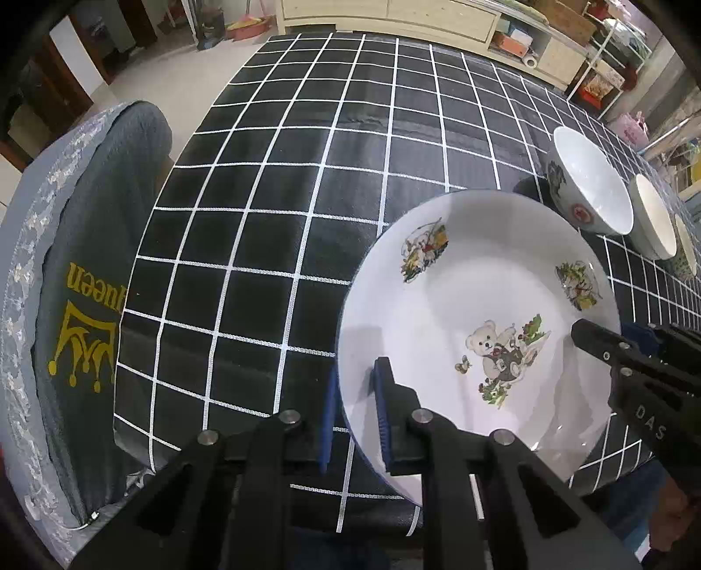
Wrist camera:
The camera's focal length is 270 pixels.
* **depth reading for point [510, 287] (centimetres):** 14.6
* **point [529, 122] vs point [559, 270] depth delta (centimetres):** 9.3
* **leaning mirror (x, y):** no leaning mirror in this image
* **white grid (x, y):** [307, 154]
